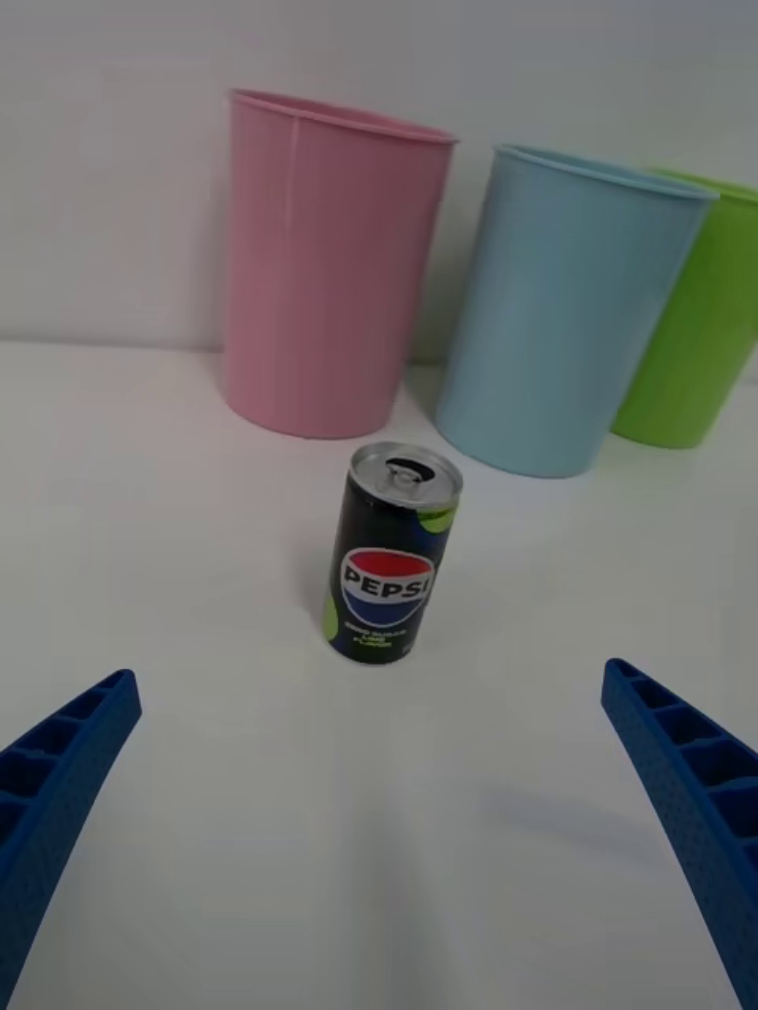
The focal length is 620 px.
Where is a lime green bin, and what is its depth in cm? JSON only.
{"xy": [697, 316], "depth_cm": 53.0}
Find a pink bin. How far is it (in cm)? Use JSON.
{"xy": [324, 265], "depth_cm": 42.5}
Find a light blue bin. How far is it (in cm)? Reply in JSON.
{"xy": [559, 310], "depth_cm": 43.6}
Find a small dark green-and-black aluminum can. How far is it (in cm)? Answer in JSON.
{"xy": [394, 575], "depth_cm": 28.2}
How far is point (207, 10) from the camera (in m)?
0.456
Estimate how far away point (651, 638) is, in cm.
36.8
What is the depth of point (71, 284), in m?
0.545
